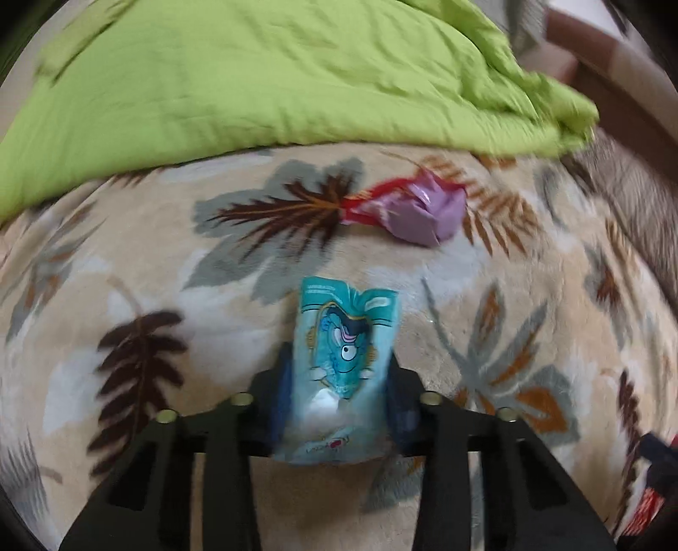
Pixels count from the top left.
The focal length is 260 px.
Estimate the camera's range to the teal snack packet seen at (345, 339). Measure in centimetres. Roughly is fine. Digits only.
11
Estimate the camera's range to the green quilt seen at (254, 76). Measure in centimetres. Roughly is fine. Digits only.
20
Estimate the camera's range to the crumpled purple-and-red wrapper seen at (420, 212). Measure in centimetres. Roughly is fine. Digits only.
13
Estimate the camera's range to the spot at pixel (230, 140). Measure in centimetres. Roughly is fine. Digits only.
21
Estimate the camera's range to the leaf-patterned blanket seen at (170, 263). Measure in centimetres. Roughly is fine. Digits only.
14
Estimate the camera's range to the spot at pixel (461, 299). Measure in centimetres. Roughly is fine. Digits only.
15
